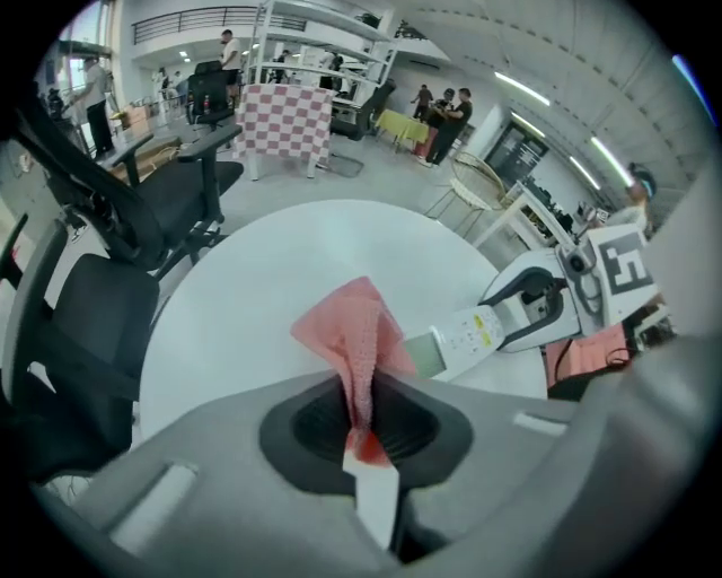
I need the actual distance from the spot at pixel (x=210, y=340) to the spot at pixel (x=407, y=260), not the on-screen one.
Approx. 226 millimeters.
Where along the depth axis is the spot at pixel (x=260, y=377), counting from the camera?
Approx. 106 millimeters.
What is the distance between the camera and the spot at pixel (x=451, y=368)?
Approx. 151 millimeters.
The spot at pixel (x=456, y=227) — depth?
Approx. 1707 millimeters.
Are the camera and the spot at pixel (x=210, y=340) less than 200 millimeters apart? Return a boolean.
True
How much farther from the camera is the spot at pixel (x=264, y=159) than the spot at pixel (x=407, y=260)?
Approx. 1170 millimeters.
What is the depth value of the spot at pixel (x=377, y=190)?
Approx. 1666 millimeters.
